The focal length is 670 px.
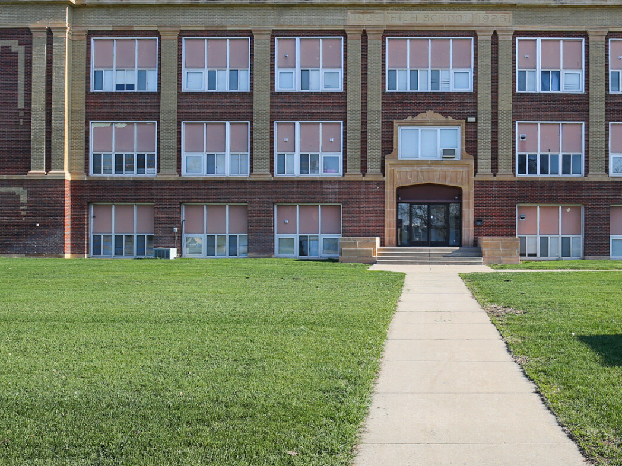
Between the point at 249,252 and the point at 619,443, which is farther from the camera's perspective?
the point at 249,252

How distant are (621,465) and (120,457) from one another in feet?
11.5

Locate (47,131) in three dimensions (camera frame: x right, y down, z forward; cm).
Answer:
(-1201, -473, 3396)

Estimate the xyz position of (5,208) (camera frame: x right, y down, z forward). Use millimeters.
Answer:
(-13953, -1105, 34318)

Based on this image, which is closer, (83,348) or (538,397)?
(538,397)

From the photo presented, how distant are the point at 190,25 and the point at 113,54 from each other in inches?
156

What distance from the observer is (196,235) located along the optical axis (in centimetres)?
3357

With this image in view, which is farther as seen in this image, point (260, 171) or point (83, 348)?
point (260, 171)

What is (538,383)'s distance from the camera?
681cm

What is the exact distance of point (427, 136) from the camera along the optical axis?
31.3 metres

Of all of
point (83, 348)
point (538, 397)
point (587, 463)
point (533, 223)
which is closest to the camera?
point (587, 463)

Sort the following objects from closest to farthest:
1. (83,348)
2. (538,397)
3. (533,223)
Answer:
(538,397), (83,348), (533,223)

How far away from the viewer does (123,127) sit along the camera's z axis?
112 ft

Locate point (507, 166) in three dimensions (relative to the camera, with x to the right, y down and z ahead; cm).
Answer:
(921, -312, 3065)

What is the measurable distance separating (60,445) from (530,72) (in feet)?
97.1

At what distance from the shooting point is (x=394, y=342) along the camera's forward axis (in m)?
9.44

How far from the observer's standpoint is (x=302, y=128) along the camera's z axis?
32.4m

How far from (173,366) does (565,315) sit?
21.3 ft

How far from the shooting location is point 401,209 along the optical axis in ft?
106

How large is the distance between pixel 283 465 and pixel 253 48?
30.0m

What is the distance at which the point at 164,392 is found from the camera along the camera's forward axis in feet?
21.8

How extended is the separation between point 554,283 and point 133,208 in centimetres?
2315

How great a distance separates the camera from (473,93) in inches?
1218
